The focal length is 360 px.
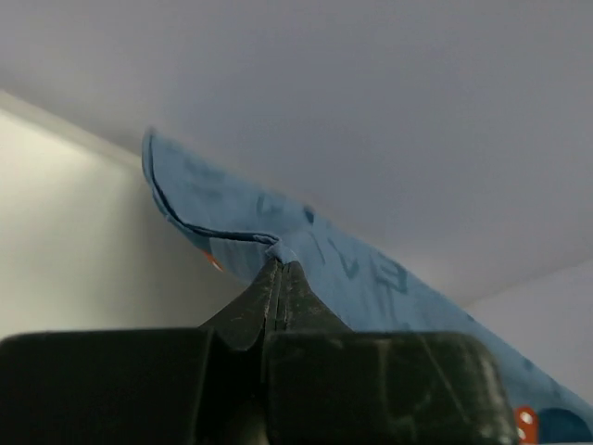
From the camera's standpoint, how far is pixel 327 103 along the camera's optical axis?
45.4cm

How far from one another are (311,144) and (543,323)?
660 millimetres

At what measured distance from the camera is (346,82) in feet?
1.421

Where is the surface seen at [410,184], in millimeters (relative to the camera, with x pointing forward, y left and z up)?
(569, -176, 67)

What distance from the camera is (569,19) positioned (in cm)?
38.1

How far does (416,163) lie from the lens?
534mm

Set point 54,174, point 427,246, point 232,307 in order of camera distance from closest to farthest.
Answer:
point 232,307 → point 54,174 → point 427,246

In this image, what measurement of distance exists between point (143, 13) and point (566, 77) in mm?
488

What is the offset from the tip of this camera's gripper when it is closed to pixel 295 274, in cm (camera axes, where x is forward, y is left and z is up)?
(-2.5, -0.4, 0.0)

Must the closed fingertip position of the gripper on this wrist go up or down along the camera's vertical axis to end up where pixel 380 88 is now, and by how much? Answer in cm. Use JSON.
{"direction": "up", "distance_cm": 18.6}

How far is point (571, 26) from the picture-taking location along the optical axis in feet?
1.265

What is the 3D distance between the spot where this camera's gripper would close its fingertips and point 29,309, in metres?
0.327

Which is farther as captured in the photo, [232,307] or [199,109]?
[199,109]

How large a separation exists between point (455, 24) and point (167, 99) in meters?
0.340

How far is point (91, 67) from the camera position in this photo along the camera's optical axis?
410 millimetres

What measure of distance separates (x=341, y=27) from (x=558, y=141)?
35.4 cm

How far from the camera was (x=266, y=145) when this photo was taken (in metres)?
0.502

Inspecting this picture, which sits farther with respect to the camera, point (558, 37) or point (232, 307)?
point (558, 37)

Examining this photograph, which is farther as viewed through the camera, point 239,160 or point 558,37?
point 239,160

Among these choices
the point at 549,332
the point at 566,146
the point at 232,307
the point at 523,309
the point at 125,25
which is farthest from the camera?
the point at 523,309

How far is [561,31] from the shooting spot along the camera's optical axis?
1.276 feet

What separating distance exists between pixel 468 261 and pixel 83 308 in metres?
0.681

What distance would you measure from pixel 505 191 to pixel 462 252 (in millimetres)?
174

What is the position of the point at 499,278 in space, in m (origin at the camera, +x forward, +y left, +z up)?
(0.798, -0.445, -0.112)

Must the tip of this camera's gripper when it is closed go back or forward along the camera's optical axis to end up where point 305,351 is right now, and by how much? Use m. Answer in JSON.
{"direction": "back", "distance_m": 0.117}

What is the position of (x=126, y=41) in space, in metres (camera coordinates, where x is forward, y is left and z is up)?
(0.389, 0.187, 0.202)

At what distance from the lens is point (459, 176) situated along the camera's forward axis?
556 mm
